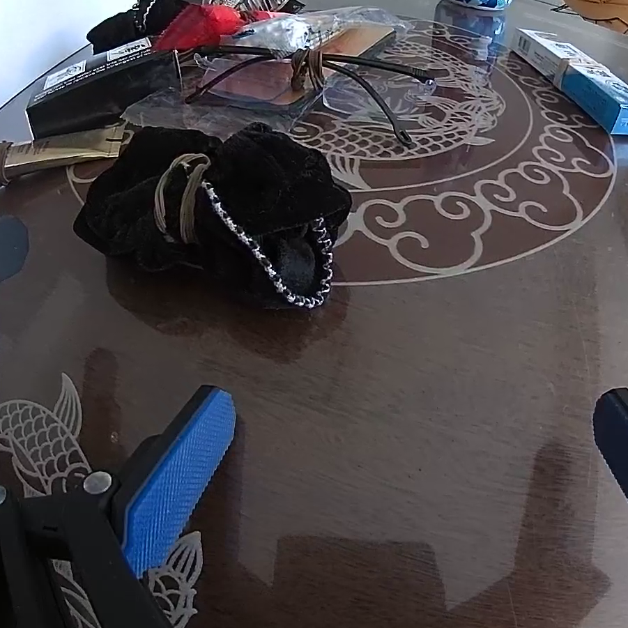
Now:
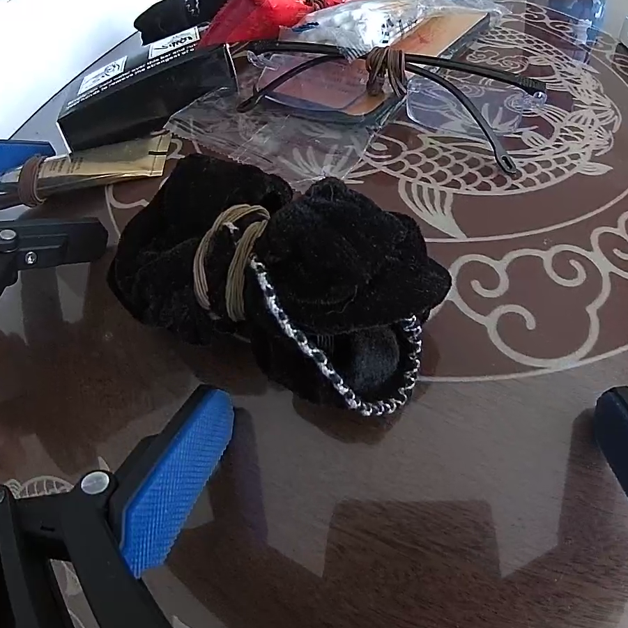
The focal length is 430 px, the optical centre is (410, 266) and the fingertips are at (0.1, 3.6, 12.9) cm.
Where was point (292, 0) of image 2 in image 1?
[231, 14]
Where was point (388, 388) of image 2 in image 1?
[308, 290]
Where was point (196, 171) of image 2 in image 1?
[152, 135]
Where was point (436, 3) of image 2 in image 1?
[350, 17]
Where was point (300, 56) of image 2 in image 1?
[237, 59]
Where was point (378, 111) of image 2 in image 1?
[300, 102]
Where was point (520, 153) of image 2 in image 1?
[416, 131]
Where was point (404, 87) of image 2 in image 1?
[322, 83]
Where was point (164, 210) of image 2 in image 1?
[127, 164]
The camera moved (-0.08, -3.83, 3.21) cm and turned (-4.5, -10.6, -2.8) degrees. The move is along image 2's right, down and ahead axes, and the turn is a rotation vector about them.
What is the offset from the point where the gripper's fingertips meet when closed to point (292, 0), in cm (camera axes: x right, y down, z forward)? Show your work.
In image 1: (231, 14)
Lens distortion: too large to triangulate
Depth by eye ≈ 18.3 cm
Right of the camera ≈ -6.1 cm
Down from the camera ≈ -13.6 cm
From the fingertips = (right, down, depth) - fingertips = (-6.1, -13.6, 18.3) - (0.1, 3.6, 12.9) = (-6.2, -17.2, 5.4) cm
Between the fingers? no
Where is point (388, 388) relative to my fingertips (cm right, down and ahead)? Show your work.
In image 1: (308, 290)
Lens distortion: small
Without the rotation = (308, 290) rotated by (4.5, 10.6, 2.8) degrees = (389, 253)
Parallax in y = 253 - 388 = -135 px
Pixels from centre = 253 - 266 = -13 px
Depth = (focal length * move down - pixels from centre * move ahead) / parallax = (430 * (-3.83) - (-13) * 3.21) / (-135) = (-1646.9 - (-41.73)) / (-135) = -1605.17 / (-135) = 11.9 cm
Right of the camera = (x - centre x) * depth / focal length = (388 - 410) * 11.9 / 430 = -0.6 cm
Down from the camera = (y - centre y) * depth / focal length = (388 - 266) * 11.9 / 430 = 3.4 cm
From the fingertips = (right, down, depth) - fingertips = (-0.6, 3.4, 11.9) - (0.1, 3.6, 12.9) = (-0.7, -0.2, -1.0) cm
Between the fingers? yes
